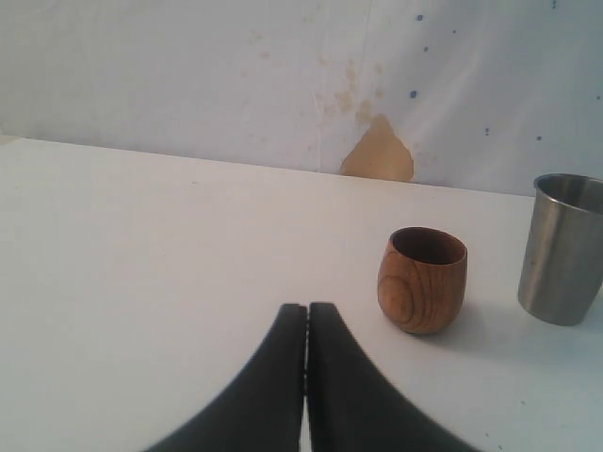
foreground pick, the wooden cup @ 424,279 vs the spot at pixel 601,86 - the wooden cup @ 424,279
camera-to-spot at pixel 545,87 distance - 53 cm
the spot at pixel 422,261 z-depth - 36 cm
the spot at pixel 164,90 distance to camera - 62 cm
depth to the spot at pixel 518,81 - 53 cm
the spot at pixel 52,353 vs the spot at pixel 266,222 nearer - the spot at pixel 52,353
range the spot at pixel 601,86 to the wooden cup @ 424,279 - 38 cm
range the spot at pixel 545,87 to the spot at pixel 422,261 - 31 cm
